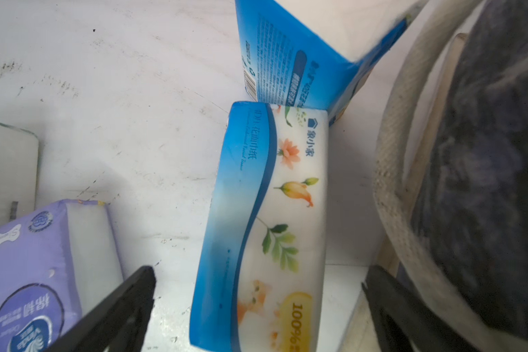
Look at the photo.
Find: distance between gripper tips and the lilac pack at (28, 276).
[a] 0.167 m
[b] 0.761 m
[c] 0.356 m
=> a
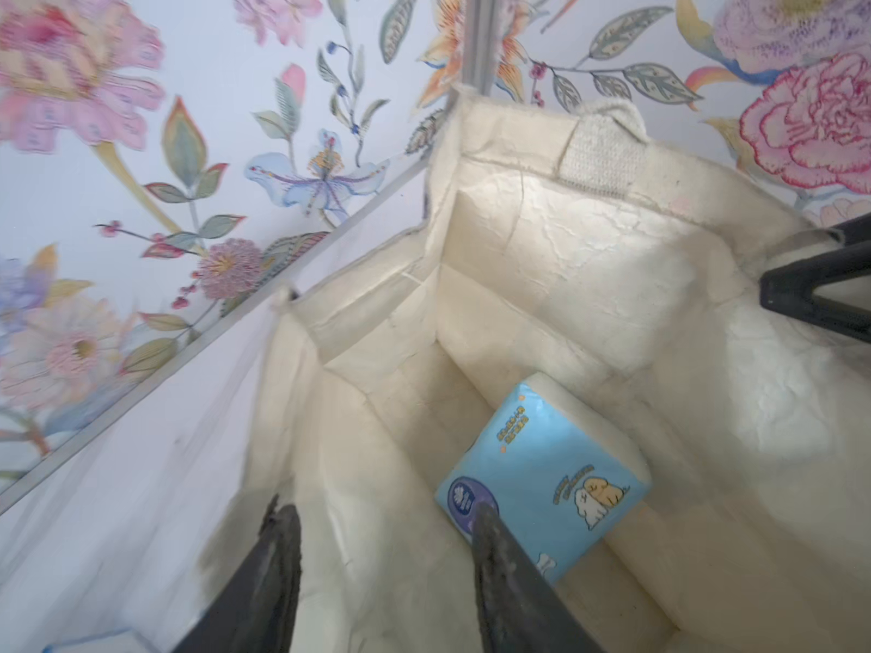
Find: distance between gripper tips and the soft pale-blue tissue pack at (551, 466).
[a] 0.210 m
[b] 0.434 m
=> a
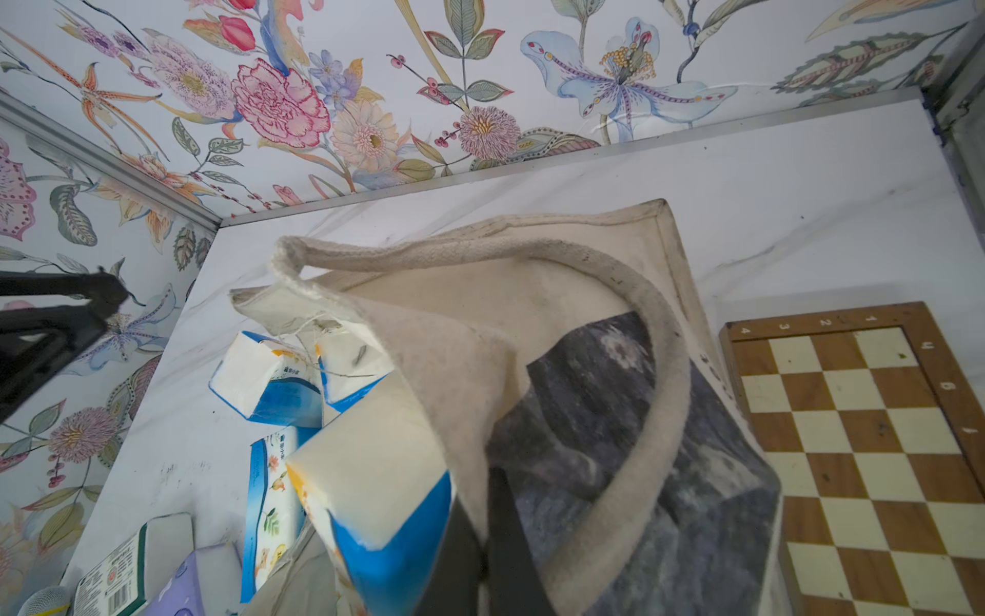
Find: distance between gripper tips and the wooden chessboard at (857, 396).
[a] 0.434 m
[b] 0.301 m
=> b
